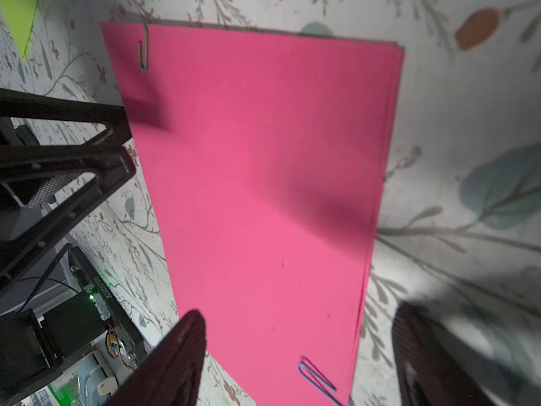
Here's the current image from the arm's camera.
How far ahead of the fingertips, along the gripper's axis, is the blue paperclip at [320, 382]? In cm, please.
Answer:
1.6 cm.
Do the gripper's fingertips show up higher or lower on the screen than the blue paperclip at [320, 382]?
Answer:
Higher.
